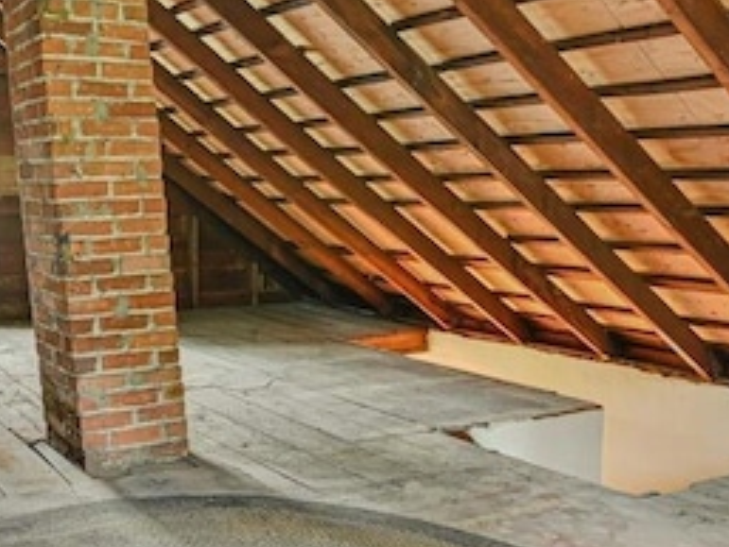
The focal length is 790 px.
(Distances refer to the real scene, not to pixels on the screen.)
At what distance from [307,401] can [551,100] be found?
6.26 feet

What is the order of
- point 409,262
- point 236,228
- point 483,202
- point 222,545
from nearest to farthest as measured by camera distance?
point 222,545 < point 483,202 < point 409,262 < point 236,228

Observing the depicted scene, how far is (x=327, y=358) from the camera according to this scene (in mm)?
5459

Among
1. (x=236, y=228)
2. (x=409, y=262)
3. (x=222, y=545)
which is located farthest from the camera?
(x=236, y=228)

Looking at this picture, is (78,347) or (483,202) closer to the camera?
(78,347)

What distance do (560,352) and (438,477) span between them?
3.23 metres

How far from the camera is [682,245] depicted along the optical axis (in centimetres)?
423

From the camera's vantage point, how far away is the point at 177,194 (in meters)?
7.37

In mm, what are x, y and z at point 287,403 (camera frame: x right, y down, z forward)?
(-420, 655, 4189)

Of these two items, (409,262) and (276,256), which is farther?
(276,256)

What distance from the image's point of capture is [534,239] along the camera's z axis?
5.08 meters

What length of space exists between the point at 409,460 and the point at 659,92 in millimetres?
1760

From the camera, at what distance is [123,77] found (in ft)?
9.29

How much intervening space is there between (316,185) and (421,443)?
2.73 m

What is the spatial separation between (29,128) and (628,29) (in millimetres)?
2279

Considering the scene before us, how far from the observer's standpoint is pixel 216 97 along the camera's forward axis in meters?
5.30

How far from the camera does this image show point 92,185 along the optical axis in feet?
9.08

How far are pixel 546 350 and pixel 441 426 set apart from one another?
8.54ft

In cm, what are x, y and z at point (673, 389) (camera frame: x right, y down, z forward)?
(182, 68, 580)

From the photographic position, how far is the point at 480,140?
4.06 meters

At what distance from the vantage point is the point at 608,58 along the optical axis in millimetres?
3425

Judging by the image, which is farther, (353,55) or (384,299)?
(384,299)

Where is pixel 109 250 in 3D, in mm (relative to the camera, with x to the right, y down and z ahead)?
(-941, -77, 2815)
